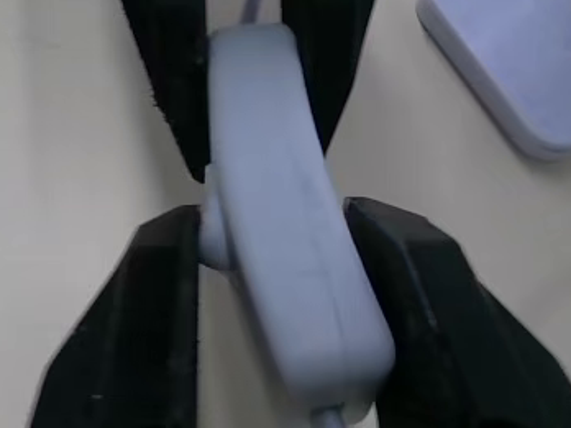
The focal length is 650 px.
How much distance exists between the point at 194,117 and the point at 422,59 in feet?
0.441

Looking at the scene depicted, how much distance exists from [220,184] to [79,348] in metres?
0.031

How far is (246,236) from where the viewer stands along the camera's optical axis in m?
0.082

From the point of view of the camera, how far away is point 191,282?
7.1 cm

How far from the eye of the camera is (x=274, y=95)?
9.5cm

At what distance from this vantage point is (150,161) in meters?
0.174

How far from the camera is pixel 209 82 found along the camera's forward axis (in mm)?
98

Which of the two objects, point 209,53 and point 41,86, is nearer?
point 209,53

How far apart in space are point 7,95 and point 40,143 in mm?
17

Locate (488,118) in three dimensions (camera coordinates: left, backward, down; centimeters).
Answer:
(-6.5, -21.6, -3.1)

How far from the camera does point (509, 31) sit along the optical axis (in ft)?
0.675

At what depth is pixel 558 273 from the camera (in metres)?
0.203

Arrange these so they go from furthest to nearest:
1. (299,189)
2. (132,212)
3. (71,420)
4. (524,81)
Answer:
(524,81), (132,212), (299,189), (71,420)

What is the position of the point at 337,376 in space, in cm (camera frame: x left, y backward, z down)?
(-0.6, -7.5, 1.8)

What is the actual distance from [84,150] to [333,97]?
0.089 meters

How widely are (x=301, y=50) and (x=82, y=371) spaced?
0.062 metres

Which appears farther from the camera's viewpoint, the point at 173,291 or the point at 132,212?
the point at 132,212

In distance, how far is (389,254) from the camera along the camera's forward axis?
0.250 feet

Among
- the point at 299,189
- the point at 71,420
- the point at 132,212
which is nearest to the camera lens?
the point at 71,420

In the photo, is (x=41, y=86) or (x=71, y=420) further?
(x=41, y=86)

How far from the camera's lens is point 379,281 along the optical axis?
0.256ft

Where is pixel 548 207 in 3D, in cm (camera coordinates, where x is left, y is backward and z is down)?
(-8.1, -21.1, -0.2)
